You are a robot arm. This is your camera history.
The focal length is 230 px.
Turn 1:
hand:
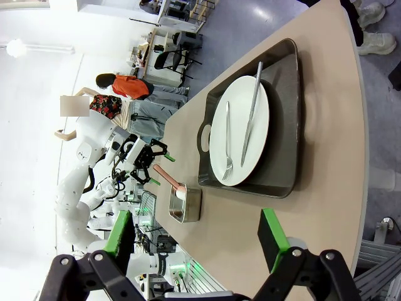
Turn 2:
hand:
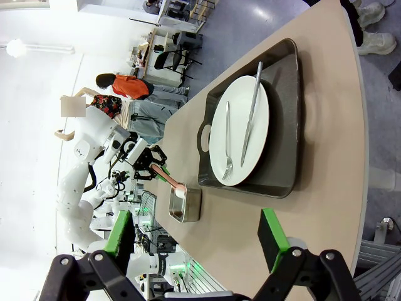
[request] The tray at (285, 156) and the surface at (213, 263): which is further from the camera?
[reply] The surface at (213, 263)
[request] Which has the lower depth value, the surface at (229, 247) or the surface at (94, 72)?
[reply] The surface at (229, 247)
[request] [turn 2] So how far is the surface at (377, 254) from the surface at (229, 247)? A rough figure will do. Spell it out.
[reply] Two feet
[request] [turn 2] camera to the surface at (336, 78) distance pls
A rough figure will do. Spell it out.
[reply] One foot
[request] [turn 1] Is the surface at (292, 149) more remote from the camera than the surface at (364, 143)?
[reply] Yes
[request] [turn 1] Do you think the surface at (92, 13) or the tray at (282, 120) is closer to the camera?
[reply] The tray at (282, 120)
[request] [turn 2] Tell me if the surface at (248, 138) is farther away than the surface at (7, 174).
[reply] No
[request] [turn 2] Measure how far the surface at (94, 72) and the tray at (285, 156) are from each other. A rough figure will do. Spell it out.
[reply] Seventeen feet
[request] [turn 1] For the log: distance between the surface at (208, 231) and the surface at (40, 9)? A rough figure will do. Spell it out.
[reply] Sixteen feet
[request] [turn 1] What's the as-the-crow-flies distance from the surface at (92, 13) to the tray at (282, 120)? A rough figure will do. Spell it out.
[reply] Fourteen feet
